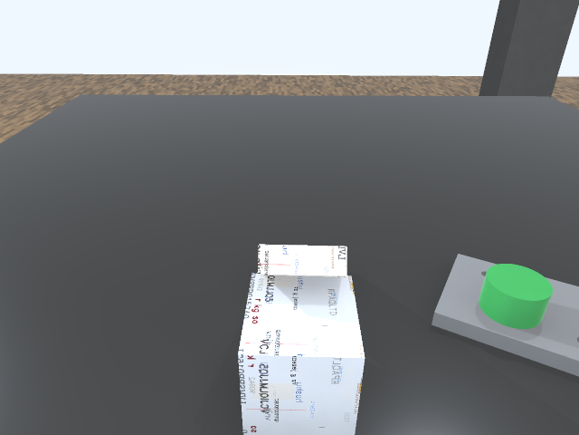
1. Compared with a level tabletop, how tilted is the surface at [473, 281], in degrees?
0
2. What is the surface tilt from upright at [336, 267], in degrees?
35
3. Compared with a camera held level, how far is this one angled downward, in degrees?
29
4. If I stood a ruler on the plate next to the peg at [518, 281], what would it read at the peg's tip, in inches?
1
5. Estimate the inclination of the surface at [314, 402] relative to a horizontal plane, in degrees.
90
